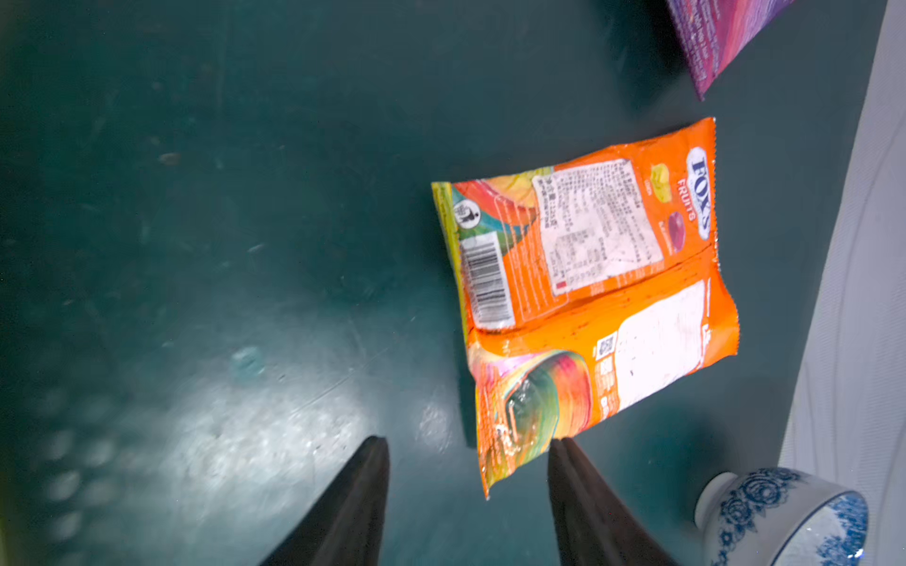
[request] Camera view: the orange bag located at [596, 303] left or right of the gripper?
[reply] My answer: right.
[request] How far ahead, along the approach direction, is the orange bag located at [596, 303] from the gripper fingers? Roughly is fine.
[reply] Approx. 6 cm.
